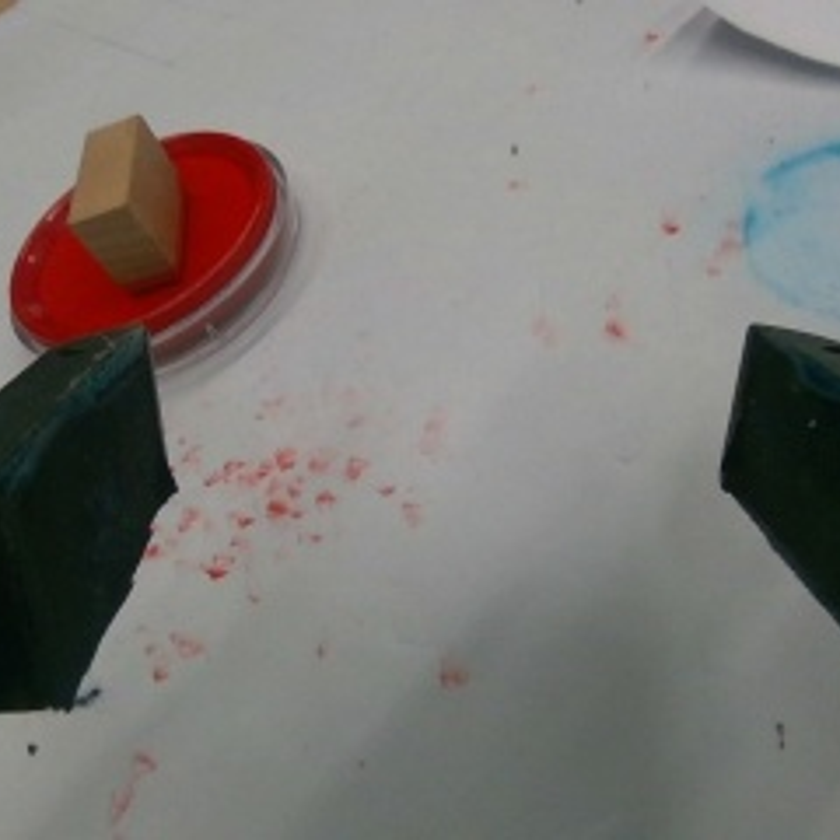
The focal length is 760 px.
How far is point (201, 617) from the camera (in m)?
0.14
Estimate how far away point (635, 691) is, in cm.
11.5
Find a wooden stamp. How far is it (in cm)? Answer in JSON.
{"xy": [127, 201], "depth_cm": 16.4}
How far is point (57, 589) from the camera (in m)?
0.08
